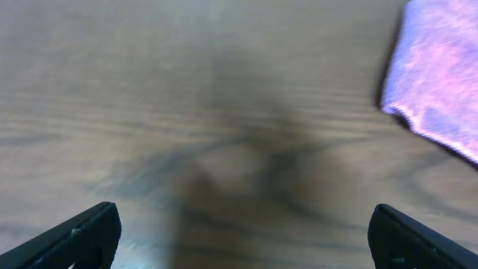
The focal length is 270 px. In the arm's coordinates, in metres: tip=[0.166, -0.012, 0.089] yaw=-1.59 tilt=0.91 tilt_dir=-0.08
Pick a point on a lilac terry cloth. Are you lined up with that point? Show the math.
Lilac terry cloth: at (446, 89)
Going straight down, the gripper lands at: (228, 234)
Gap right in the picture ≈ 0.184 m
Gap up in the picture ≈ 0.116 m
Picture right, in the arm's axes = (cos(yaw), sin(yaw)) = (cos(-1.59), sin(-1.59)) = (-0.019, -1.000)
Picture up, in the arm's axes = (-sin(yaw), cos(yaw)) = (1.000, -0.019)
Move = gap right · picture right + gap up · picture up = 0.184 · (-0.019, -1.000) + 0.116 · (1.000, -0.019) = (0.113, -0.186) m
Target = tip + move = (0.166, -0.012) + (0.113, -0.186) = (0.279, -0.198) m
Length of the move = √(0.113² + (-0.186)²) = 0.218 m
Lined up (within 0.02 m)? 0.218 ≥ 0.02, so no
